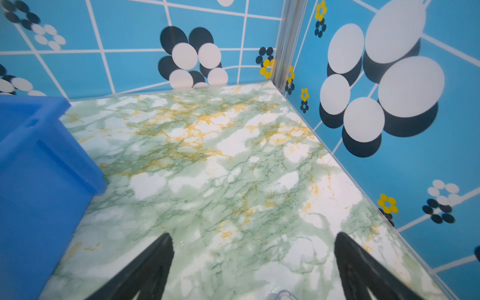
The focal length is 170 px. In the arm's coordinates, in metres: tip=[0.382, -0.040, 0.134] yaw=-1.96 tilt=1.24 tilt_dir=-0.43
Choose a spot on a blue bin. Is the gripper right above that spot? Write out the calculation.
Blue bin: at (50, 176)
Going straight down, the gripper lands at: (235, 279)
Gap right in the picture ≈ -0.181 m
Gap up in the picture ≈ 0.063 m
Picture right, in the arm's axes = (cos(yaw), sin(yaw)) = (cos(-1.96), sin(-1.96)) = (-0.379, -0.925)
Picture up, in the arm's axes = (-sin(yaw), cos(yaw)) = (0.925, -0.379)
Move = gap right × picture right + gap up × picture up = -0.181 × (-0.379, -0.925) + 0.063 × (0.925, -0.379) = (0.127, 0.144) m
New position = tip + move = (0.382, -0.040) + (0.127, 0.144) = (0.509, 0.104) m
Distance to move = √(0.127² + 0.144²) = 0.192 m
Lined up (within 0.02 m)? 0.192 ≥ 0.02, so no
